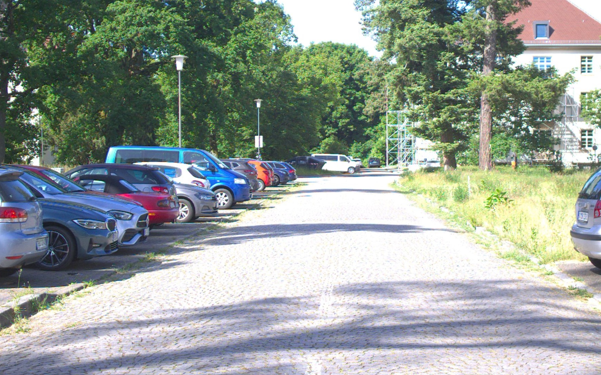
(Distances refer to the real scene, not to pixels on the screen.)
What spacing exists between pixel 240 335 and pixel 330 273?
17.8 ft

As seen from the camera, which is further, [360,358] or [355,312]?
[355,312]

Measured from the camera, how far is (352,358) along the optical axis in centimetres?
919

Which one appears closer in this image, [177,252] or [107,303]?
[107,303]

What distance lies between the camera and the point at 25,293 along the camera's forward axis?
14.1 metres

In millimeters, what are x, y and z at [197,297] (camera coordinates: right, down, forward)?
(-1162, 1234, 13380)

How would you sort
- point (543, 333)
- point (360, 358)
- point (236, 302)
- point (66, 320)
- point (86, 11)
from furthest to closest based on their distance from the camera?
point (86, 11)
point (236, 302)
point (66, 320)
point (543, 333)
point (360, 358)

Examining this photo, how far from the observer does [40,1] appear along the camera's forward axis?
7626 cm

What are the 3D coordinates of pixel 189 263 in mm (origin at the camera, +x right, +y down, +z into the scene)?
(-1697, 1163, 18213)

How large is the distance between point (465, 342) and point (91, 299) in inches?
207

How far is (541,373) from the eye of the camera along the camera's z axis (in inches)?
343

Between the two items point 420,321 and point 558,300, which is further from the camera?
point 558,300

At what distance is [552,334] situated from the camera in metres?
10.7

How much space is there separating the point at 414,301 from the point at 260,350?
376cm

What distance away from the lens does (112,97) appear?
252 ft

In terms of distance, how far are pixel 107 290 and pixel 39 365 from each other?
5.53m

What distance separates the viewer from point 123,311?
40.7ft

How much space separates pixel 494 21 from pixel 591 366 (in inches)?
2649

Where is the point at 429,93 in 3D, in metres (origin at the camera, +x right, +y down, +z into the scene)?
(8.49, -6.21, 78.47)

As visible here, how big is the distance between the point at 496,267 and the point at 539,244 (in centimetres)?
248

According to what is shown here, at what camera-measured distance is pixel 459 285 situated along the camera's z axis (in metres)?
14.6

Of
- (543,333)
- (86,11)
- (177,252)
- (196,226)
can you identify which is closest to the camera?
(543,333)

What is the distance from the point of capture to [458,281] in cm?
1505
